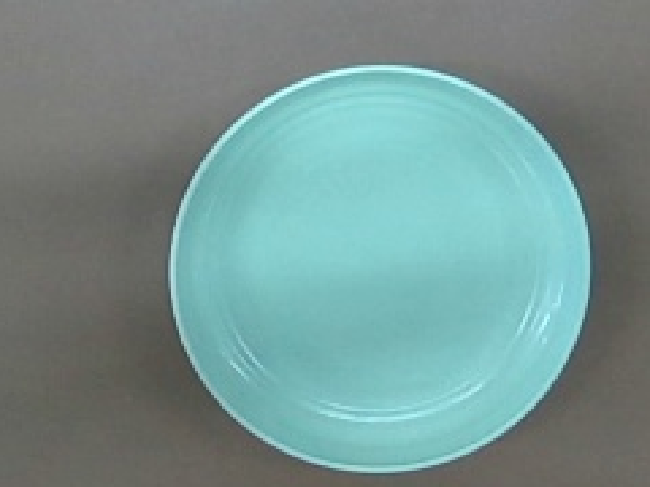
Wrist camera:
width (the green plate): 195 mm
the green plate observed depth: 509 mm
